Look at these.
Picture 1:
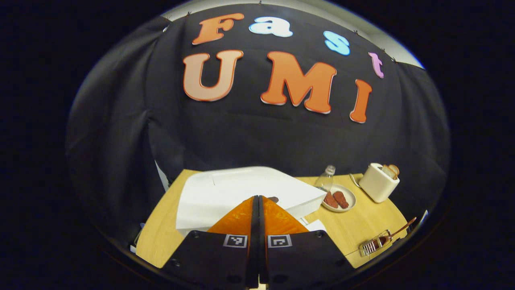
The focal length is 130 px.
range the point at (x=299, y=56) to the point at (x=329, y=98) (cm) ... 26.8
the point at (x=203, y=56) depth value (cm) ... 43.2
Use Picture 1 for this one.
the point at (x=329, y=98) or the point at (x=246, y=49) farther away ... point at (x=329, y=98)
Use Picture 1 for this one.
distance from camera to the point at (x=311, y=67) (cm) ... 45.2
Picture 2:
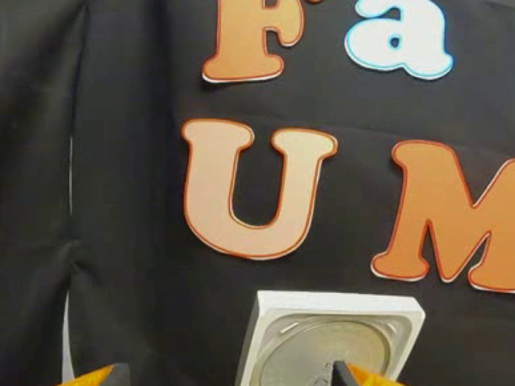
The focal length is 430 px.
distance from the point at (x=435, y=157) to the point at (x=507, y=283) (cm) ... 33.3
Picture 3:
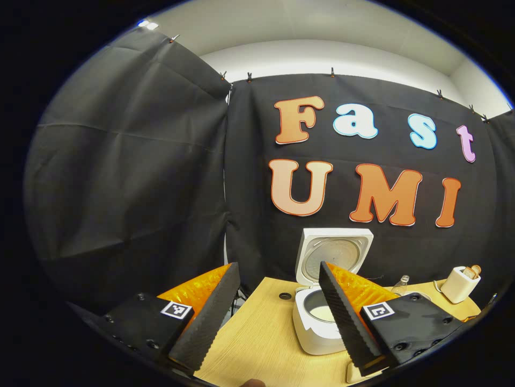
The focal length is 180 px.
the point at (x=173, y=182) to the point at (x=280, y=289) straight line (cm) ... 72.7
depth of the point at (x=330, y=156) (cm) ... 74.4
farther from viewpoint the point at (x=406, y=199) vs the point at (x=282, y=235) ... point at (x=282, y=235)
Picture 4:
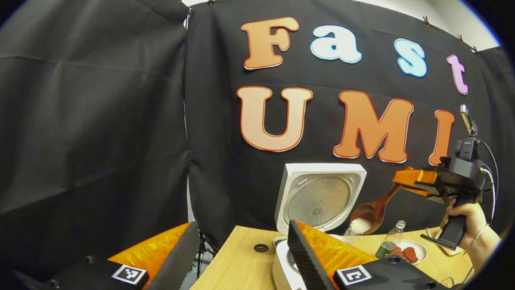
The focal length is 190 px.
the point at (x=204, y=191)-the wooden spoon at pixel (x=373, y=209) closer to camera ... wooden spoon at pixel (x=373, y=209)
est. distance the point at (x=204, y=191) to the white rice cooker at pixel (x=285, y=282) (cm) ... 71.9
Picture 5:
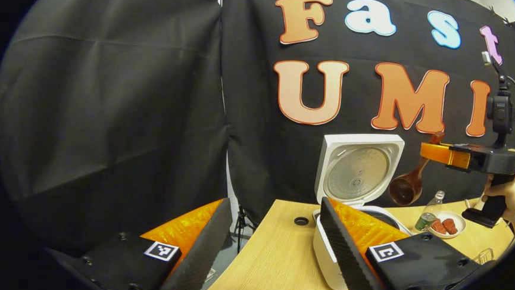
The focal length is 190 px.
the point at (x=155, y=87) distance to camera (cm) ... 56.9
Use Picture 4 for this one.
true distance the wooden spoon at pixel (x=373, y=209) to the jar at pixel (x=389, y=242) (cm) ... 25.2
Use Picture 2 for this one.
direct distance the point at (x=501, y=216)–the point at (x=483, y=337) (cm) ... 29.1
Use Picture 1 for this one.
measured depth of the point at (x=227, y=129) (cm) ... 58.4
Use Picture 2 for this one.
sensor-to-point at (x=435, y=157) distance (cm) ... 77.6
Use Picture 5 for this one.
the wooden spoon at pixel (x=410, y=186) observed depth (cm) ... 29.6
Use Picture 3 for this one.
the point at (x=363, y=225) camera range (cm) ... 67.8
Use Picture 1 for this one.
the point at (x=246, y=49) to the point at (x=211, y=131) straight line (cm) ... 47.9
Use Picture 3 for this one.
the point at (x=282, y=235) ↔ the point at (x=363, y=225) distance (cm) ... 41.8
